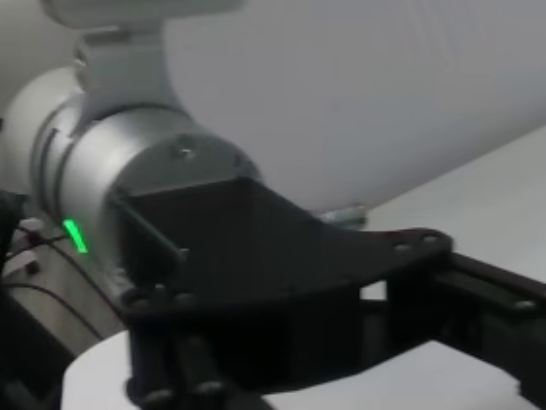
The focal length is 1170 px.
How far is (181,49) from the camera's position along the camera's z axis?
2.615ft

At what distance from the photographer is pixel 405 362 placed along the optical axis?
596 mm

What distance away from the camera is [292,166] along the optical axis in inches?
32.89

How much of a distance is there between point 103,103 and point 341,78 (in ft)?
1.402

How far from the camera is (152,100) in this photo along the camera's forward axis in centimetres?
41.9

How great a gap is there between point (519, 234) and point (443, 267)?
34.9cm

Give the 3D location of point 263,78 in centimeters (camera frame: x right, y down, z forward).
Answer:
(-0.7, -8.7, 81.3)

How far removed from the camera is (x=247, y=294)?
30.8 centimetres

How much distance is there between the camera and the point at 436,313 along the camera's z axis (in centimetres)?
33.8

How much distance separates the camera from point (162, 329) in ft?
0.997

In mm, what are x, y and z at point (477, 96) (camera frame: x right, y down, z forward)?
(148, -79, 843)

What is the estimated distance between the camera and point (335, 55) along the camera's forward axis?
32.14 inches

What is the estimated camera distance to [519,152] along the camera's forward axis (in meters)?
0.798

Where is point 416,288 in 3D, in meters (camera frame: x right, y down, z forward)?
(0.041, 0.024, 0.337)
